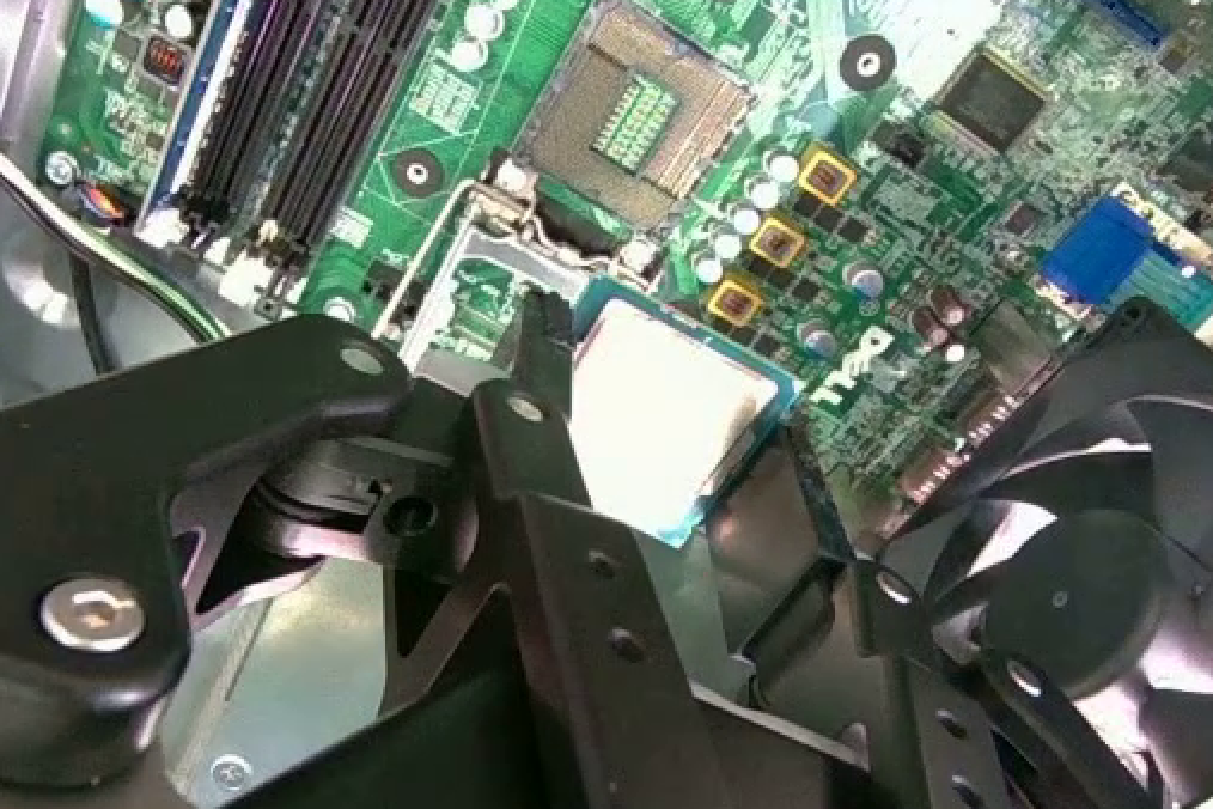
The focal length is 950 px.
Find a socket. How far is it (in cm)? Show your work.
Pixel: (649, 104)
Edges: (582, 194), (684, 37)
Size in pixels = sqrt((684 - 582)**2 + (194 - 37)**2) = 187 px
Physical size ~ 4.1 cm
Distance = focal length * physical size / size in pixels = 950 * 4.1 / 187 = 20.8 cm
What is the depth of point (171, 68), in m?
0.207
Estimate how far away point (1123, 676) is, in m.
0.155
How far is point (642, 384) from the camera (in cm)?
14.8
